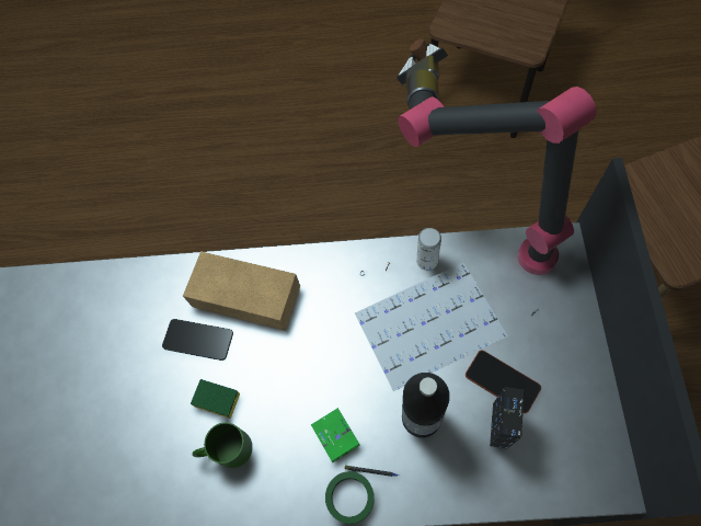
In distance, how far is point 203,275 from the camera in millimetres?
1475

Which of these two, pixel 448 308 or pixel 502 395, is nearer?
pixel 502 395

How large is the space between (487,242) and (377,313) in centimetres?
33.1

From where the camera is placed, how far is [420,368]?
1.429 meters

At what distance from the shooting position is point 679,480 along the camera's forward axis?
3.672ft

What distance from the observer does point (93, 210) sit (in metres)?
2.630

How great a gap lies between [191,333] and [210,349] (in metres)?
0.065

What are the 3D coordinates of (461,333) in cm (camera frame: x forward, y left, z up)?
(145.6, -26.0, -16.5)

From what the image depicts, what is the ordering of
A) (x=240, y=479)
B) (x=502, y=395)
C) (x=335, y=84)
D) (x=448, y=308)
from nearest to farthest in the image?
1. (x=502, y=395)
2. (x=240, y=479)
3. (x=448, y=308)
4. (x=335, y=84)

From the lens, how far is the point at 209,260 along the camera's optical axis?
1490 mm

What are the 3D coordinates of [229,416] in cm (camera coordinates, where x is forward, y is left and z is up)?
(139.8, 27.2, -34.6)

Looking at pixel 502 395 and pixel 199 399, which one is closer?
pixel 502 395

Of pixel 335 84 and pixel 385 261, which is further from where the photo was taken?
pixel 335 84

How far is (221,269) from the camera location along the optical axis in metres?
1.479

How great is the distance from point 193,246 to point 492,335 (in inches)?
57.96

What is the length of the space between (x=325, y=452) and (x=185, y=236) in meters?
1.437

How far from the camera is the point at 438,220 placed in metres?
2.505

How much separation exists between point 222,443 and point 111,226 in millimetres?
1508

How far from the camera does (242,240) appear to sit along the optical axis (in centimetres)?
252.7

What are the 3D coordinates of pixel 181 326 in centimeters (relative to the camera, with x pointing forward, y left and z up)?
(150.1, 40.8, -15.2)

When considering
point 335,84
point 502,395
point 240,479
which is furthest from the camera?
point 335,84

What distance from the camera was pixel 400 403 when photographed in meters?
1.400

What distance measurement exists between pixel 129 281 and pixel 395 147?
143.0 centimetres
